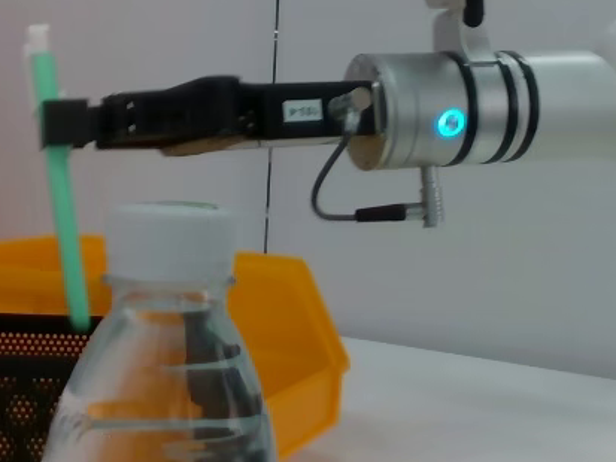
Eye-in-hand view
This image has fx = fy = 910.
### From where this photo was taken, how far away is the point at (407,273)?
87.6 centimetres

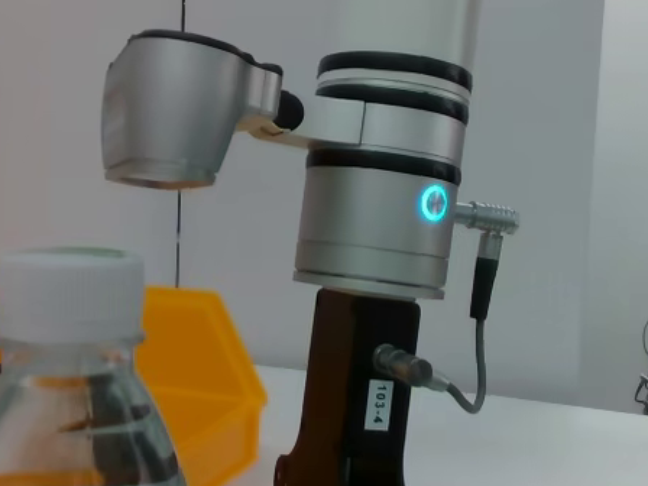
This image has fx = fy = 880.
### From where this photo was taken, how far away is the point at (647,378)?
187.9 centimetres

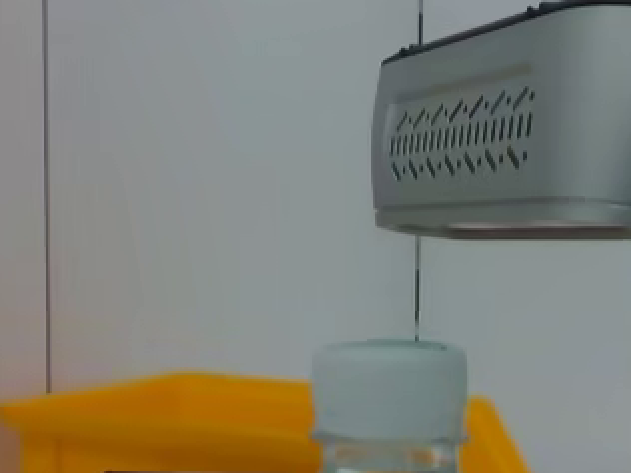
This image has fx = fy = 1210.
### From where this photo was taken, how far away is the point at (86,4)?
64.6 centimetres

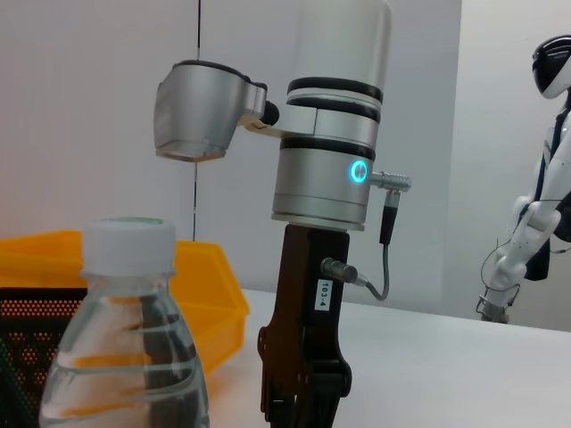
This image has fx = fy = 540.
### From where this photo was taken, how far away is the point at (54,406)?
18.2 centimetres

